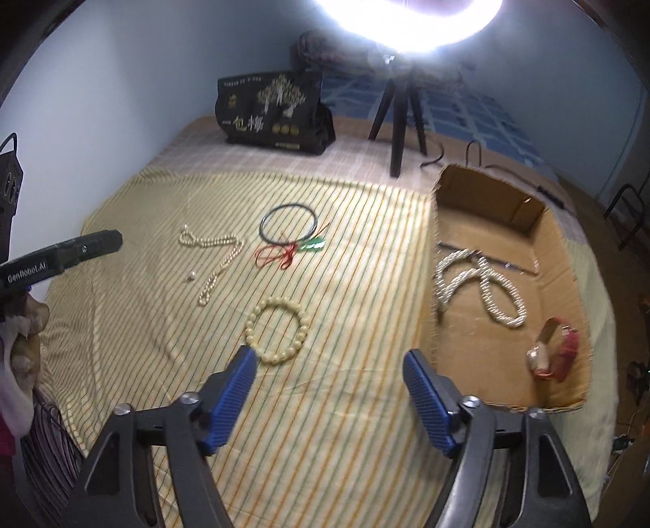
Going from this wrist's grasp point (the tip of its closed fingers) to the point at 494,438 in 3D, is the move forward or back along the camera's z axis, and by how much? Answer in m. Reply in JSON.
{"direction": "back", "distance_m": 0.080}

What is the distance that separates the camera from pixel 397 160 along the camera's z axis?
1.118 ft

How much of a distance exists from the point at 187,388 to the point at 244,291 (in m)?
0.113

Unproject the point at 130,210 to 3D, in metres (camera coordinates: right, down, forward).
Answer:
(-0.348, -0.127, 0.329)

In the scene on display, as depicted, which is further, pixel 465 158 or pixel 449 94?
pixel 449 94

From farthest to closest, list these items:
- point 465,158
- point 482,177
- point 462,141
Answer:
1. point 462,141
2. point 465,158
3. point 482,177

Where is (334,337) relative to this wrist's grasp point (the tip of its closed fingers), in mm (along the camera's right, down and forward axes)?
(5, 11, 84)

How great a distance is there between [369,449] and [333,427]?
3.5 cm

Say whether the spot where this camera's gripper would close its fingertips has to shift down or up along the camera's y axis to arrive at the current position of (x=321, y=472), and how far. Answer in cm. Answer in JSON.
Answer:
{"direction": "down", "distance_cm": 11.1}

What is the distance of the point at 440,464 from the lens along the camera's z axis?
0.484 ft

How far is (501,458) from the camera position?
139mm

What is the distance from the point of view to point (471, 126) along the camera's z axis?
544 millimetres

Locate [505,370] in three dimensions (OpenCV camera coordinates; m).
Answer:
(0.166, 0.082, 0.178)

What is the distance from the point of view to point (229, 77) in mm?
326

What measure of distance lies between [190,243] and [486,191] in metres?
0.382

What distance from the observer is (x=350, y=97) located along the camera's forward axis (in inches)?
24.22

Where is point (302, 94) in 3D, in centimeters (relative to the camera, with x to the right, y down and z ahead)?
(-3.8, -29.4, 30.9)

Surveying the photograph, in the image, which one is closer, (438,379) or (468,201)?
(438,379)

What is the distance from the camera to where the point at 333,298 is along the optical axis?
0.767 ft

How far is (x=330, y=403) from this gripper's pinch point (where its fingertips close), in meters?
0.081

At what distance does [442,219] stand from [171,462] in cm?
32.0

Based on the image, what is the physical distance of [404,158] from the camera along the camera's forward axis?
1.239 feet

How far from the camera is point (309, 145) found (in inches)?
14.53

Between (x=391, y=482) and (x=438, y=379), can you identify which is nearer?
(x=438, y=379)

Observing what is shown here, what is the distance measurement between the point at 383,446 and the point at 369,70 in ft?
3.919

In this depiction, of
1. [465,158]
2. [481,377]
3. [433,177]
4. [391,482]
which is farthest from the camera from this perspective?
[465,158]

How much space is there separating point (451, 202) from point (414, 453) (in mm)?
290
